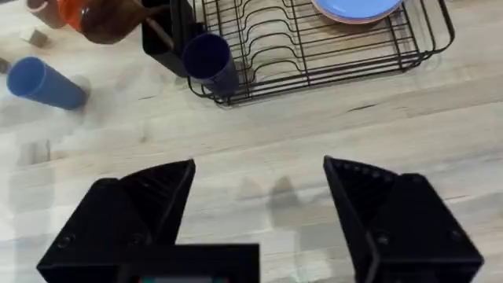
Q: How broad is the blue cup at (55, 86)? Round it.
A: 0.07 meters.
Q: i need the depth for the blue cup at (55, 86)
Round it.
A: 0.52 meters.
